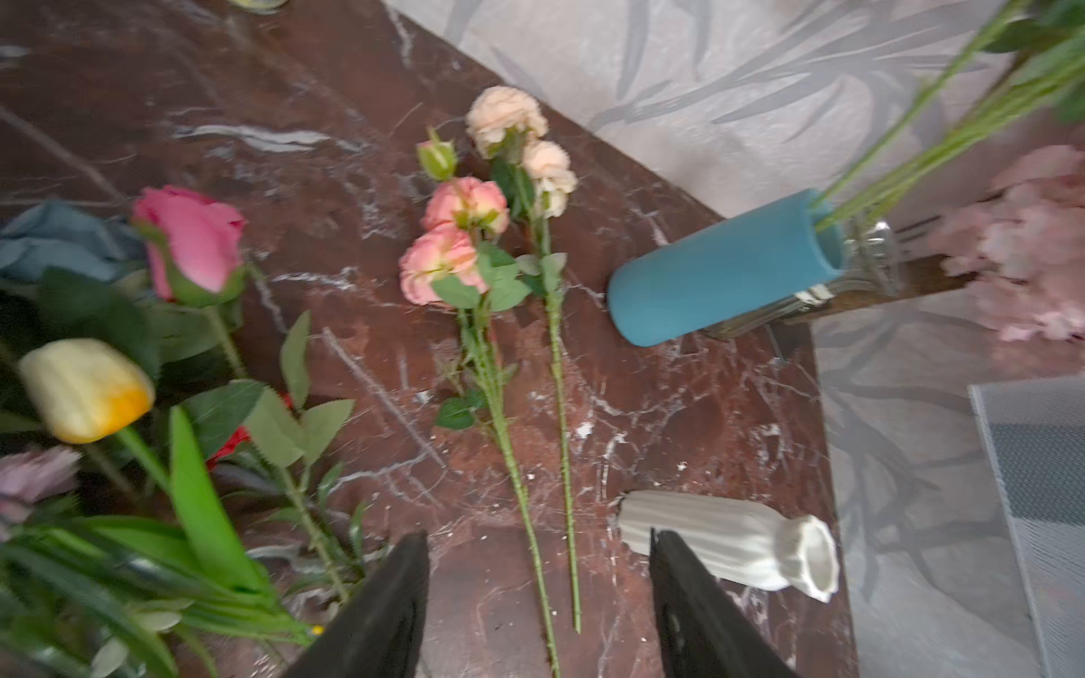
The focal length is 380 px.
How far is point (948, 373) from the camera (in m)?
0.641
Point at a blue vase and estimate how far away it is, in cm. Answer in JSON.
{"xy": [755, 257], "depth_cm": 32.2}
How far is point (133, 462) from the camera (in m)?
0.208
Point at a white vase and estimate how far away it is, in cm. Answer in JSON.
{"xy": [759, 549], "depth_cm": 28.4}
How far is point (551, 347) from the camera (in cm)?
40.2
